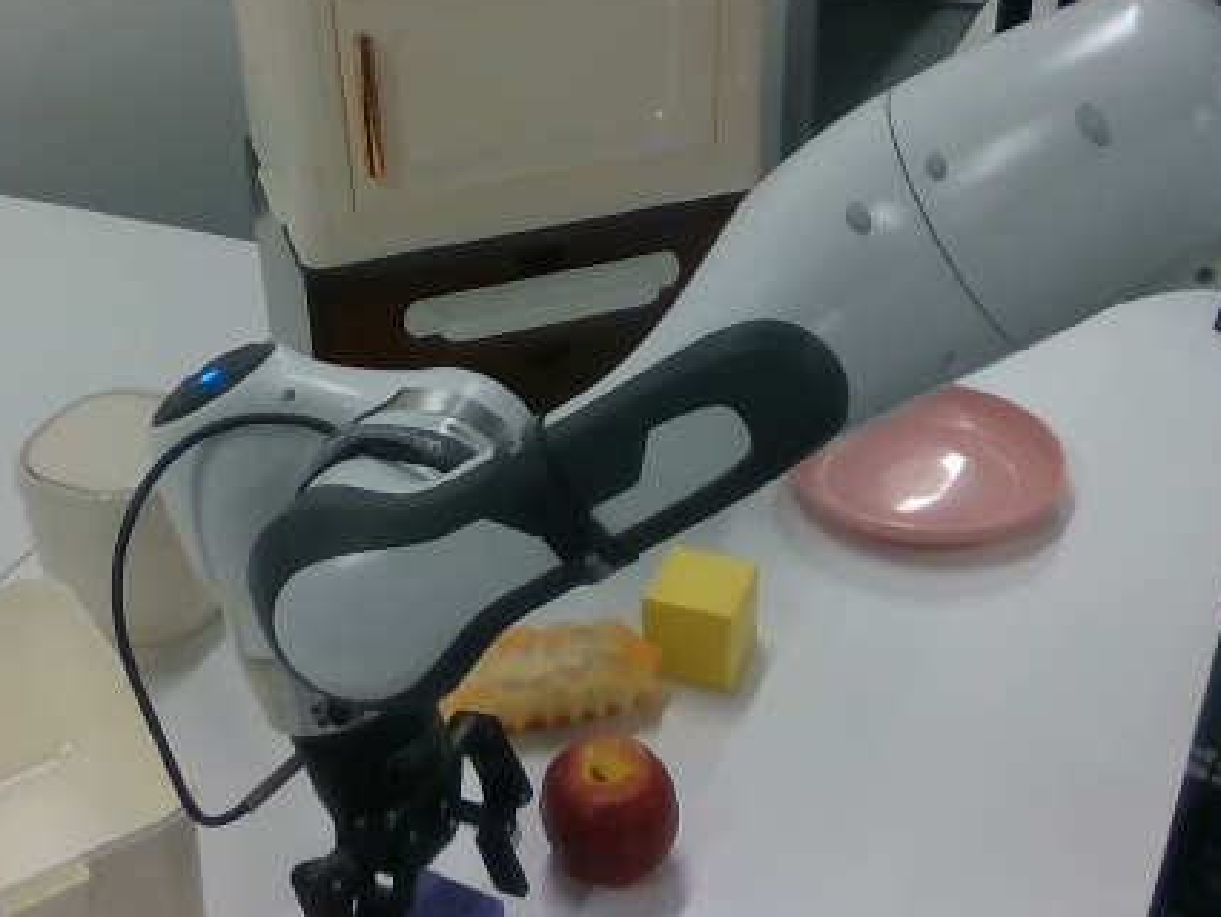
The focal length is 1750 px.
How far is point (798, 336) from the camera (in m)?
0.618
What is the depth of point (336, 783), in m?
0.847
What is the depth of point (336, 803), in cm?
85.6
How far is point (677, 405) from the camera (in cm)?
62.8
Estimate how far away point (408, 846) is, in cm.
86.8
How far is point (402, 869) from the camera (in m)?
0.869
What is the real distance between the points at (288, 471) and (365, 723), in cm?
14.8
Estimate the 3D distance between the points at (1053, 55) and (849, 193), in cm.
8.1
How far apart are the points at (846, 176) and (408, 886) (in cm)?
43.3
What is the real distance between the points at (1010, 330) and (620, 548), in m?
0.161
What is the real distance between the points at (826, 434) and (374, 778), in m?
0.317
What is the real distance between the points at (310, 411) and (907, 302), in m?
0.271
